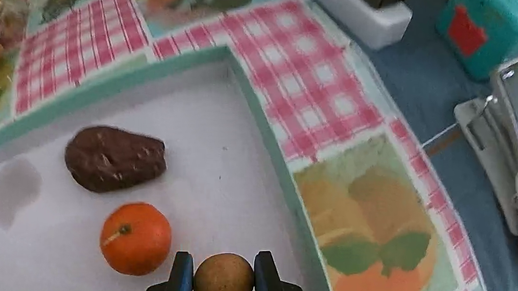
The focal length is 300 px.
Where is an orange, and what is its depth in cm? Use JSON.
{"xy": [134, 241], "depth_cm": 12.8}
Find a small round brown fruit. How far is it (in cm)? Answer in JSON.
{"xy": [222, 283], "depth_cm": 10.7}
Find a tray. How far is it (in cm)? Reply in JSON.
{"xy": [225, 194], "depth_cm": 16.0}
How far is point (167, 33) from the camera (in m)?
0.197
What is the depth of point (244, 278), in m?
0.109
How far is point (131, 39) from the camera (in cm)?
20.0
